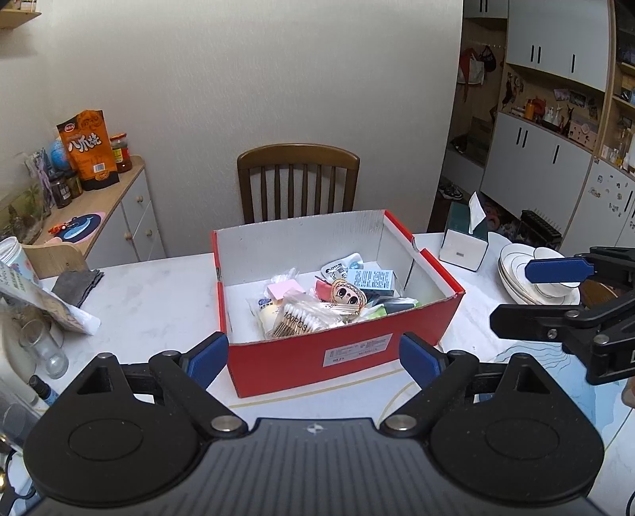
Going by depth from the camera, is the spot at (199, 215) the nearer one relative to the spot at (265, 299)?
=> no
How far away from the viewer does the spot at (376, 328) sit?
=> 11.9in
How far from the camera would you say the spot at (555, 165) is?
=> 61.0in
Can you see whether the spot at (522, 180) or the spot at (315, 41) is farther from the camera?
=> the spot at (522, 180)
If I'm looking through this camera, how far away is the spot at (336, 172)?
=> 44.2in
